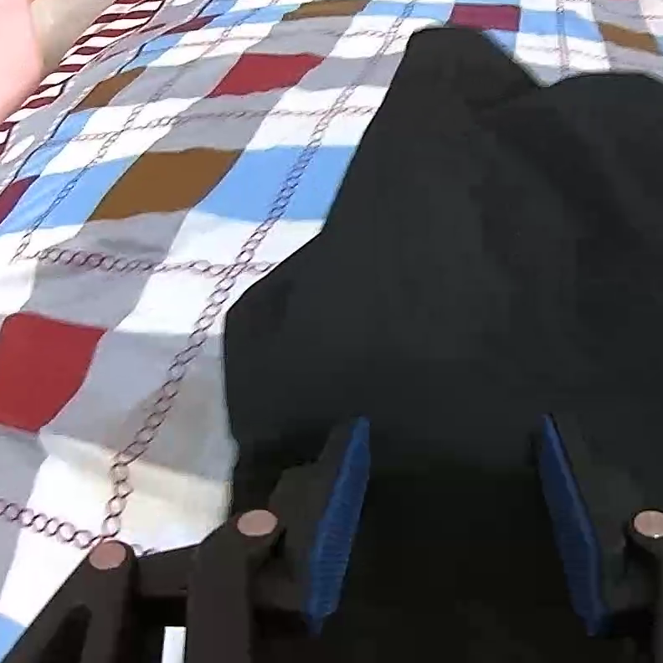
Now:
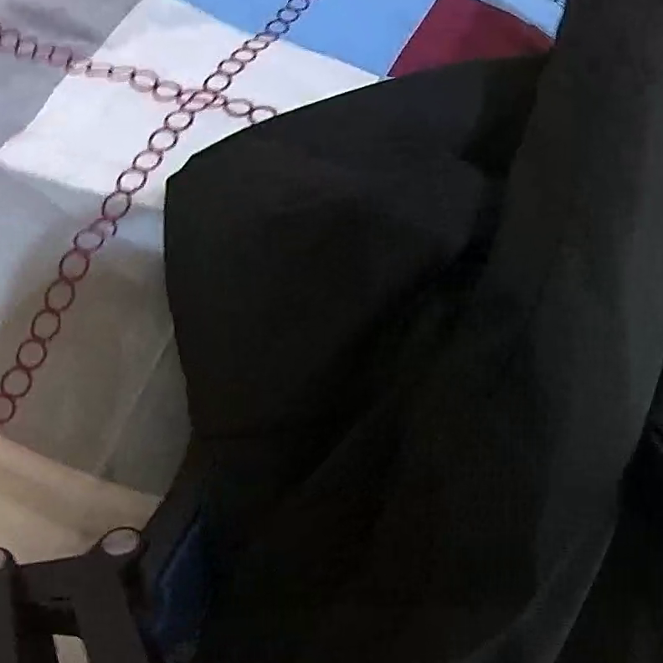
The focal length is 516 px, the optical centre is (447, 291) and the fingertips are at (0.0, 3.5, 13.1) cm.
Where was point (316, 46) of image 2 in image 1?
[302, 217]
